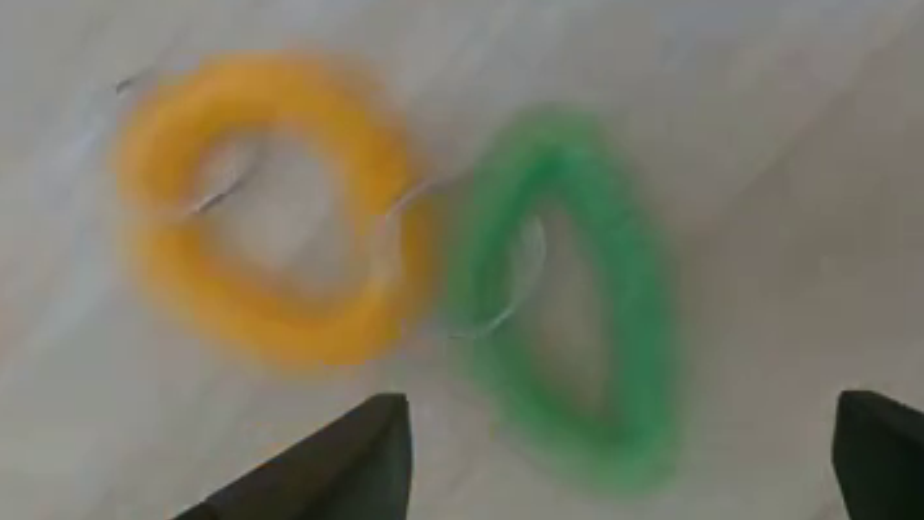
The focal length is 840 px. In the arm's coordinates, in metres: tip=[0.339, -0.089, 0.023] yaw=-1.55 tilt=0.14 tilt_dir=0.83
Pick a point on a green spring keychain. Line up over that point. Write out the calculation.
Green spring keychain: at (570, 298)
Where the gripper would land: (617, 362)
Offset right in the image ≈ -0.008 m
Offset up in the image ≈ 0.009 m
Image right, in the arm's axes = (cos(yaw), sin(yaw)) = (cos(-1.55), sin(-1.55)) = (0.021, -1.000)
Image up, in the arm's axes = (-sin(yaw), cos(yaw)) = (1.000, 0.021)
Move = offset right × image right + offset up × image up = -0.008 × (0.021, -1.000) + 0.009 × (1.000, 0.021) = (0.009, 0.008) m
Target = tip + move = (0.339, -0.089) + (0.009, 0.008) = (0.348, -0.081) m
Length of the move = √(0.009² + 0.008²) = 0.012 m
Lined up to begin with (within 0.02 m)? 0.012 < 0.02, so yes
